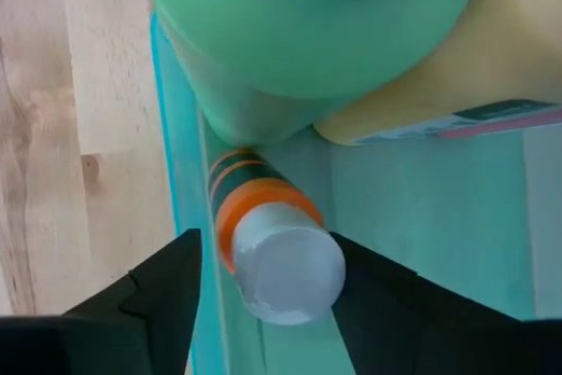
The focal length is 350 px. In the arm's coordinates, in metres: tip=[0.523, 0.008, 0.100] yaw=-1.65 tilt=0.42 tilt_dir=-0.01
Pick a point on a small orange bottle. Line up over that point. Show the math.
Small orange bottle: at (276, 246)
Spot straight below the gripper: (262, 245)
Gap right in the picture ~ 0.002 m
Gap up in the picture ~ 0.003 m
Picture right, in the arm's axes = (cos(yaw), sin(yaw)) = (cos(-1.65), sin(-1.65)) = (-0.079, -0.997)
Picture up, in the arm's axes = (-sin(yaw), cos(yaw)) = (0.997, -0.079)
Move = gap right * picture right + gap up * picture up = 0.002 * (-0.079, -0.997) + 0.003 * (0.997, -0.079) = (0.003, -0.002) m
Target = tip + move = (0.523, 0.008) + (0.003, -0.002) = (0.526, 0.006) m
Length of the move = sqrt(0.003**2 + (-0.002)**2) = 0.004 m
Already lined up (within 0.02 m)? 0.004 < 0.02, so yes
